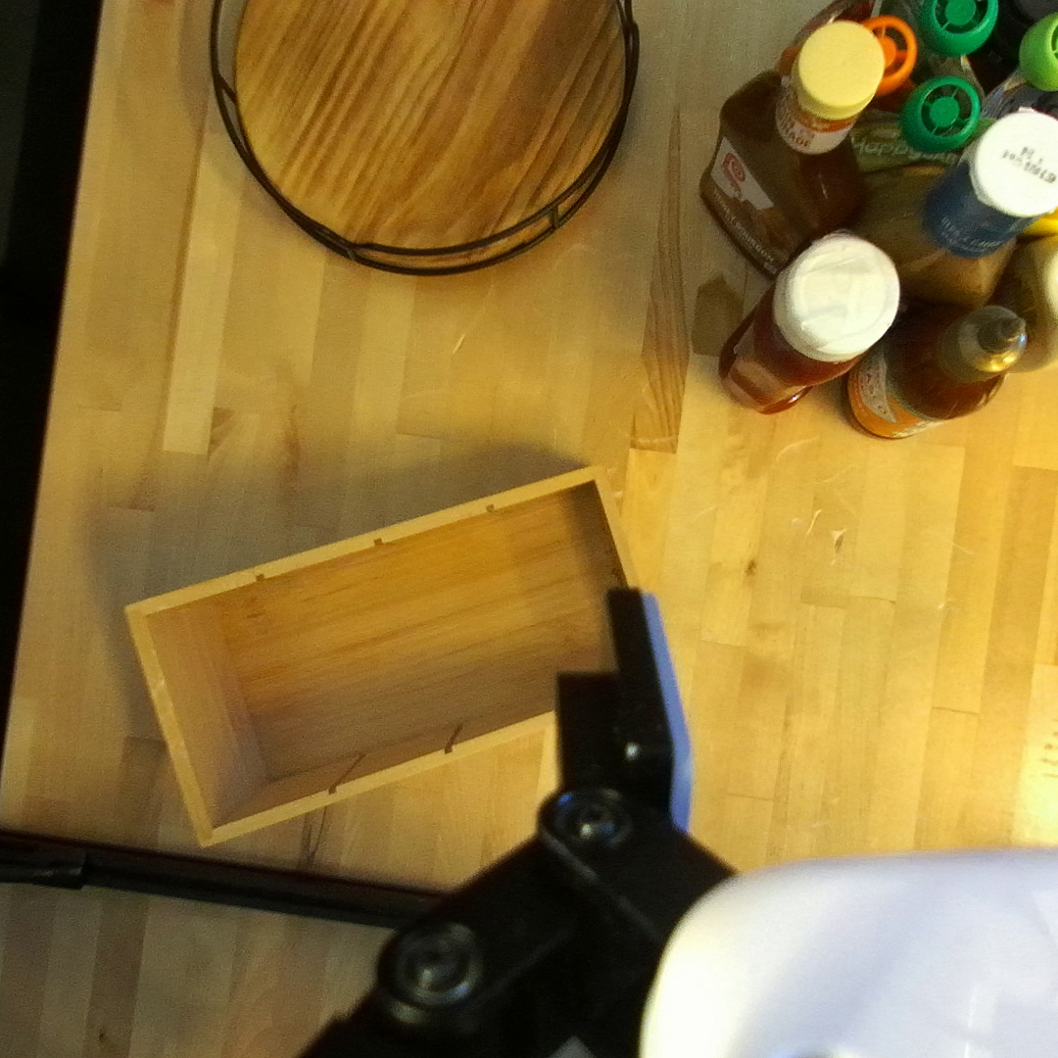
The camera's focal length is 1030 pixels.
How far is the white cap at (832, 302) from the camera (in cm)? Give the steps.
Physical span ≈ 5.9 cm
Edge pixels: (789, 342), (886, 254)
Span in pixels = sqrt((886 - 789)^2 + (342 - 254)^2) = 131 px
Depth = focal length * physical span / span in pixels = 1030 * 5.9 / 131 = 46.4 cm
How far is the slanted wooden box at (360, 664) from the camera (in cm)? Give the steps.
Physical span ≈ 26.9 cm
Edge pixels: (161, 727), (627, 581)
Span in pixels = sqrt((627 - 161)^2 + (727 - 581)^2) = 488 px
Depth = focal length * physical span / span in pixels = 1030 * 26.9 / 488 = 56.8 cm
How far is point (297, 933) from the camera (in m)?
0.619
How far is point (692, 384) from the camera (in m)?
0.615
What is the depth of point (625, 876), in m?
0.098
